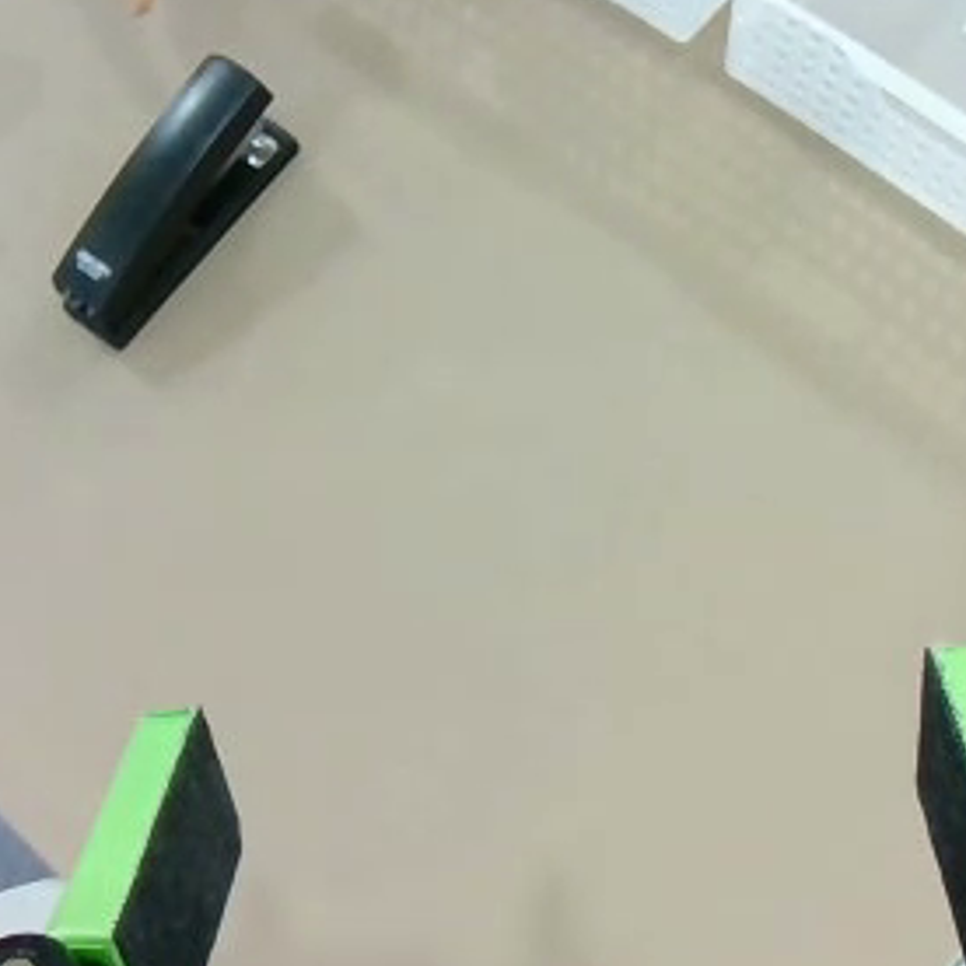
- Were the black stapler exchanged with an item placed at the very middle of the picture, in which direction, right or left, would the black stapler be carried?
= right
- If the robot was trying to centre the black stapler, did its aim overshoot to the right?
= yes
